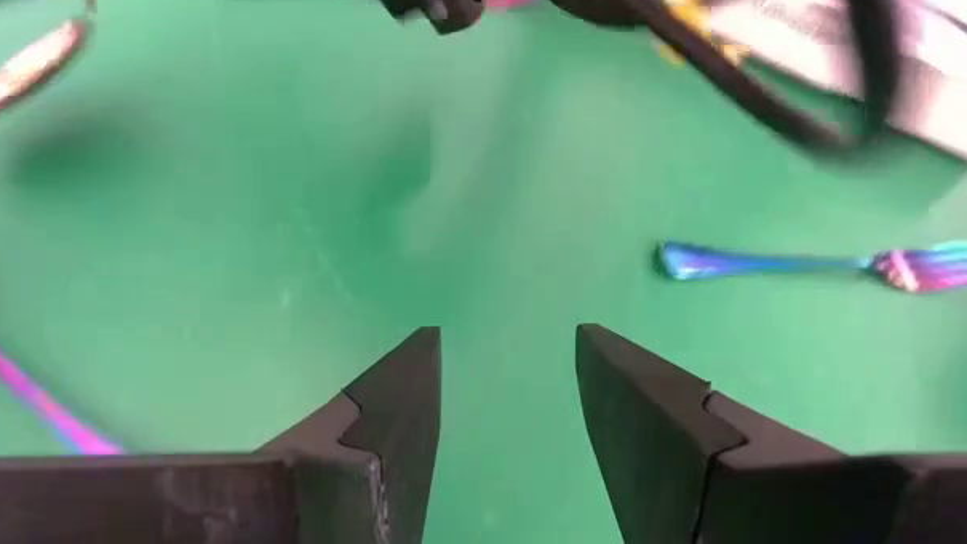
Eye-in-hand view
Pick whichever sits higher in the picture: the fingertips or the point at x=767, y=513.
the fingertips
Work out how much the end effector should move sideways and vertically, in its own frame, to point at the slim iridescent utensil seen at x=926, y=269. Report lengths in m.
right 0.250 m, down 0.046 m
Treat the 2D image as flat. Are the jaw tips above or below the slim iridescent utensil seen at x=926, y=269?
below
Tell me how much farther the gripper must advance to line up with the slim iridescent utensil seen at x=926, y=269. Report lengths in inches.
about 6.8 in
